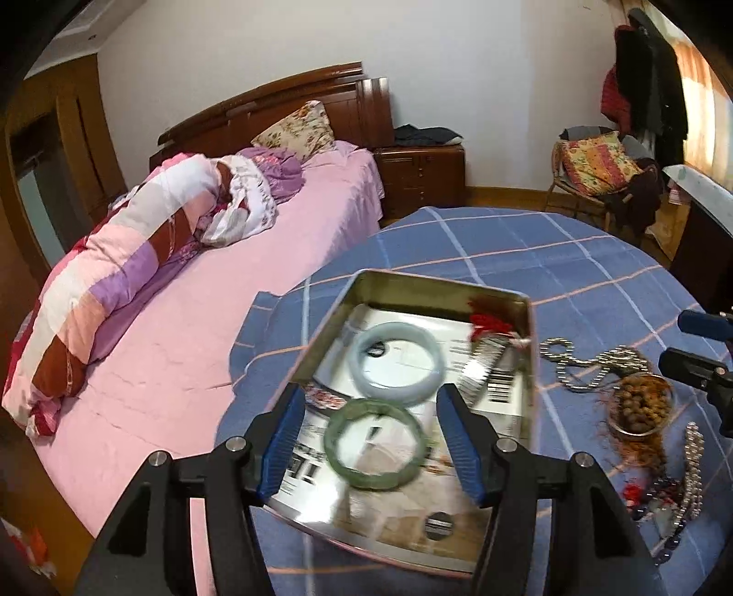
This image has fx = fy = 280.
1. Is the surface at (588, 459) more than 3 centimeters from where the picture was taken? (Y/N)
Y
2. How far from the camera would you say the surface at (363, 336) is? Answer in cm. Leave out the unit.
23.3
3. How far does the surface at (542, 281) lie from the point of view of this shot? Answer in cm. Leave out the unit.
27.3
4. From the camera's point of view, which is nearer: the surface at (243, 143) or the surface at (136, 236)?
surface at (136, 236)
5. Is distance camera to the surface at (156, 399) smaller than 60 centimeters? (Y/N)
Y
